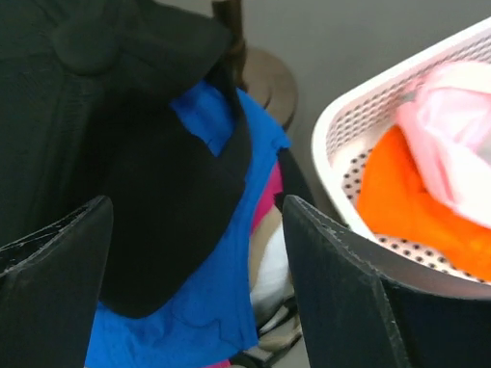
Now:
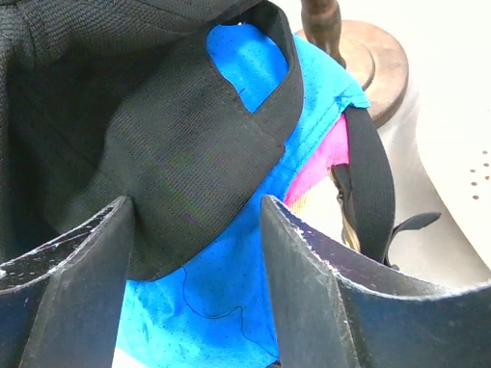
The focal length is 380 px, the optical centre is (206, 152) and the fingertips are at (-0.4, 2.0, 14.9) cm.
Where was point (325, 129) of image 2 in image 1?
[270, 168]
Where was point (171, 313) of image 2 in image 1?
[160, 335]
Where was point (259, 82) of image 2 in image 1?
[217, 130]
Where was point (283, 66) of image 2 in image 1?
[232, 116]
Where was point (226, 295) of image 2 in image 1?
[206, 309]
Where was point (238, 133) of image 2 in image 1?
[211, 174]
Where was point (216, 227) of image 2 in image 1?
[204, 252]
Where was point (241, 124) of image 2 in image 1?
[212, 167]
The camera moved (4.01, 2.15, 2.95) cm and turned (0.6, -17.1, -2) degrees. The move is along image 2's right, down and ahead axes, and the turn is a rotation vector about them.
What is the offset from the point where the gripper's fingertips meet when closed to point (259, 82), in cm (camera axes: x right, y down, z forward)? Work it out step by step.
Match in image 1: (217, 130)
Lens distortion: small
Without the rotation = (217, 130) rotated by (-0.6, 17.1, 2) degrees = (336, 135)
Disparity in x = 336 − 259 = 77 px
Pixels from centre = 336 − 206 = 130 px
Depth = (focal length × move right − pixels from centre × move ahead) / disparity = (380 × 4.01 − 130 × 2.95) / 77 = (1523.8 − 383.5) / 77 = 1140.3 / 77 = 14.8 cm
Right of the camera = (x − centre x) × depth / focal length = (259 − 206) × 14.8 / 380 = 2.1 cm
Down from the camera = (y − centre y) × depth / focal length = (82 − 152) × 14.8 / 380 = -2.7 cm
From the fingertips = (right, down, depth) − fingertips = (2.1, -2.7, 14.8) − (-0.4, 2.0, 14.9) = (2.5, -4.7, -0.1) cm
Between the fingers? no
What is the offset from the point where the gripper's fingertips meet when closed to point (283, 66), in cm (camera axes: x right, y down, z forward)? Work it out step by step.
Match in image 1: (232, 116)
Lens distortion: small
Without the rotation = (232, 116) rotated by (-0.6, 17.1, 2) degrees = (353, 121)
Disparity in x = 353 − 283 = 70 px
Pixels from centre = 353 − 206 = 147 px
Depth = (focal length × move right − pixels from centre × move ahead) / disparity = (380 × 4.01 − 147 × 2.95) / 70 = (1523.8 − 433.65) / 70 = 1090.15 / 70 = 15.6 cm
Right of the camera = (x − centre x) × depth / focal length = (283 − 206) × 15.6 / 380 = 3.2 cm
Down from the camera = (y − centre y) × depth / focal length = (66 − 152) × 15.6 / 380 = -3.5 cm
From the fingertips = (right, down, depth) − fingertips = (3.2, -3.5, 15.6) − (-0.4, 2.0, 14.9) = (3.6, -5.5, 0.7) cm
Between the fingers? no
